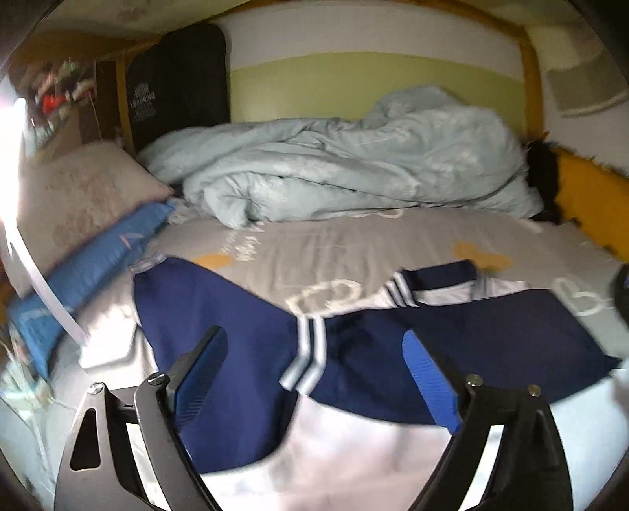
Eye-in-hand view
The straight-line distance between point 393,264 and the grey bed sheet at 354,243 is 0.111 m.
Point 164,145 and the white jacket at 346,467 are 0.963 m apart.
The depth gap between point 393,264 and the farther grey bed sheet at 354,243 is 0.081 m.
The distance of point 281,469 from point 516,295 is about 0.388 m.
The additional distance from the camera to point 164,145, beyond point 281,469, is 0.510 m.
